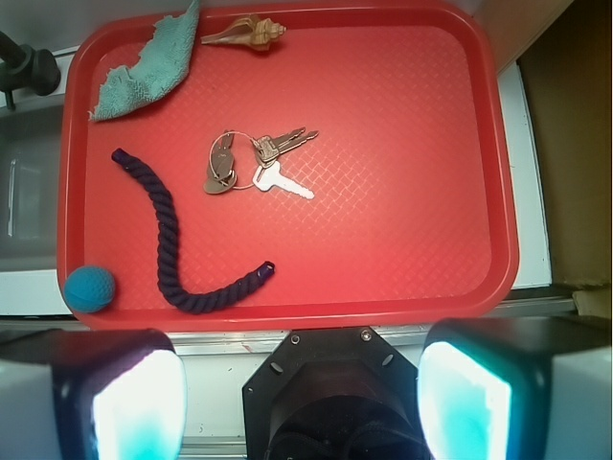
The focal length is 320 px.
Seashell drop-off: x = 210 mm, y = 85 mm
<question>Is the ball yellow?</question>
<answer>No, the ball is blue.</answer>
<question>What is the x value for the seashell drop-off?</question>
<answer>210 mm</answer>
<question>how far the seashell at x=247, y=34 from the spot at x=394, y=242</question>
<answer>229 mm</answer>
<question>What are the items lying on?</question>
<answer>A red plastic tray</answer>
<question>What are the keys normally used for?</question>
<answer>Opening locks</answer>
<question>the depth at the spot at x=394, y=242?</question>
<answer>276 mm</answer>
